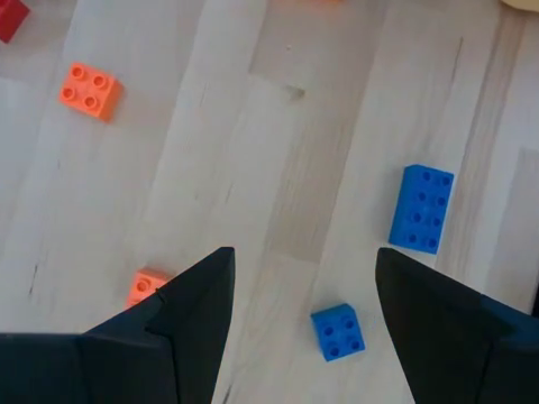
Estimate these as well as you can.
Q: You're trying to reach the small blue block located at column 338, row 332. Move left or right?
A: Right, judging by the image.
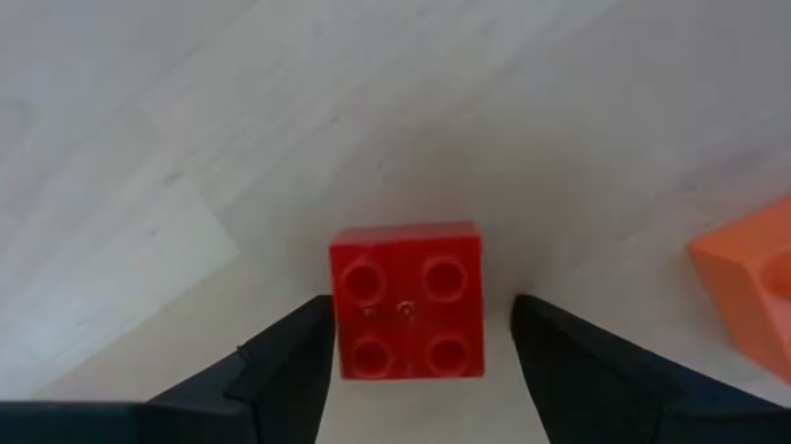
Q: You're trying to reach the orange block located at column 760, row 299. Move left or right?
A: Right, judging by the image.
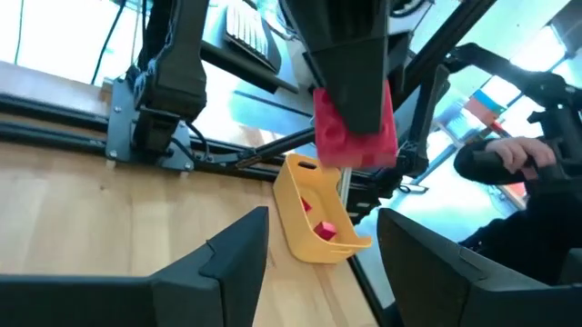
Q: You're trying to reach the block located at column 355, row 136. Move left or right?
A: Right, judging by the image.
